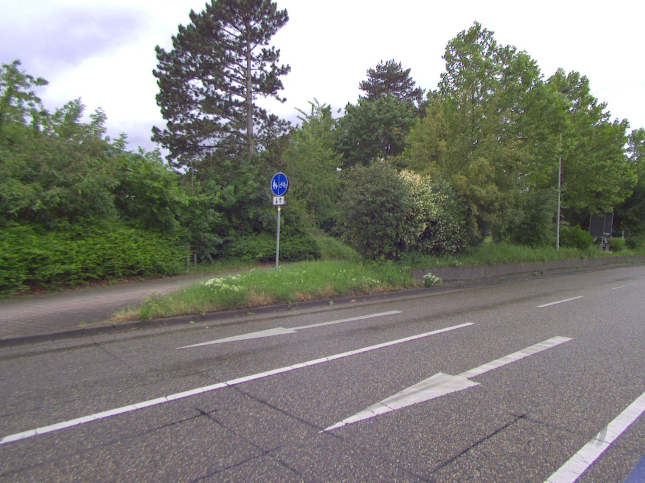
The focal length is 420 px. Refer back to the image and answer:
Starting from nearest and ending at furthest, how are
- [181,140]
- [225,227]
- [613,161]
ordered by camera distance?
[225,227] → [181,140] → [613,161]

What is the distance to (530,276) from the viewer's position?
1721 cm

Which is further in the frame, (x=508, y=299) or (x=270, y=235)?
(x=270, y=235)

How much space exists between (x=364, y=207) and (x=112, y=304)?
714 cm

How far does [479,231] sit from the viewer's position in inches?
598

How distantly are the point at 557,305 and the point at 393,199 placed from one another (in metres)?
5.54

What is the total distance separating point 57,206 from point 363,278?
8.06m

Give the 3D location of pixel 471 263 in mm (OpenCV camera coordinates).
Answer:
(5412, 765, 15246)

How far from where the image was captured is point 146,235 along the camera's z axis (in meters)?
13.8

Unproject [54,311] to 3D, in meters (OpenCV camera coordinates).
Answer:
(-4.91, 1.24, 7.86)

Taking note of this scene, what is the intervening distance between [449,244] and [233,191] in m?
10.4

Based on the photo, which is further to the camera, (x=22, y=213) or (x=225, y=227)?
(x=225, y=227)

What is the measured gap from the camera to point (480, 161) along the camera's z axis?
48.4 ft

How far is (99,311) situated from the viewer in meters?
7.82

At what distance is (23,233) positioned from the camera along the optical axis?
10284 millimetres

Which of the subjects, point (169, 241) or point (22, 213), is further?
point (169, 241)

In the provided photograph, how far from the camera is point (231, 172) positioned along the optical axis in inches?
777

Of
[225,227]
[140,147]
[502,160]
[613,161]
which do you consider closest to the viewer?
[140,147]

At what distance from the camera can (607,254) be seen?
2557 cm

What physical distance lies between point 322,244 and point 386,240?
9826mm

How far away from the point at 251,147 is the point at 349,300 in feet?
47.0

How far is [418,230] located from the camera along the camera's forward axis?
13.4 metres

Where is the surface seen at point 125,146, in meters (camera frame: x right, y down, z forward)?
(-6.96, -3.24, 15.02)
